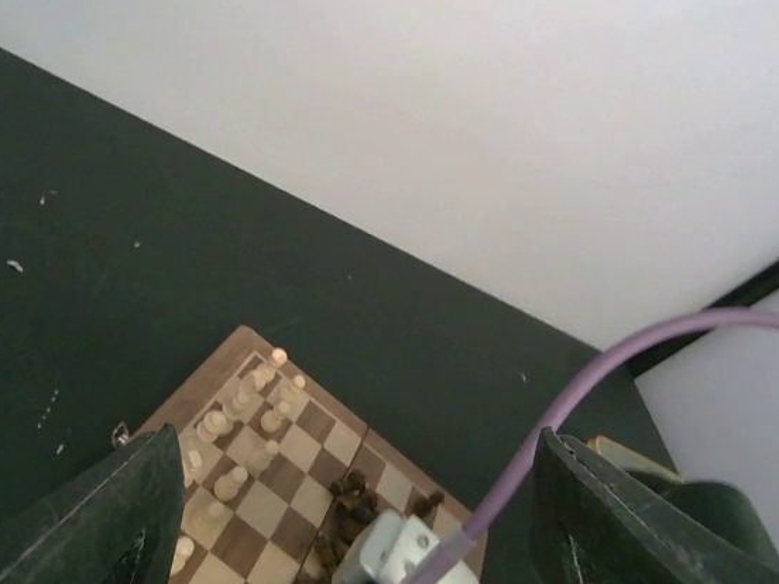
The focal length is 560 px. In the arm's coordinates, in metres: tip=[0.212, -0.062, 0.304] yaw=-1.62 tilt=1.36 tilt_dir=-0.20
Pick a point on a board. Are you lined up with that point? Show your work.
Board: at (249, 553)
Going straight down, the gripper lands: below the image
Offset right in the image ≈ 0.099 m
Offset up in the image ≈ 0.102 m
Image right, in the arm's axes = (cos(yaw), sin(yaw)) = (cos(-1.62), sin(-1.62)) = (-0.049, -0.999)
Image up, in the arm's axes = (-sin(yaw), cos(yaw)) = (0.999, -0.049)
Move = offset right * image right + offset up * image up = 0.099 * (-0.049, -0.999) + 0.102 * (0.999, -0.049) = (0.097, -0.104) m
Goal = tip + move = (0.212, -0.062) + (0.097, -0.104) = (0.309, -0.166) m
Distance to move = sqrt(0.097^2 + (-0.104)^2) = 0.142 m
Lined up (within 0.02 m)? 0.142 >= 0.02, so no
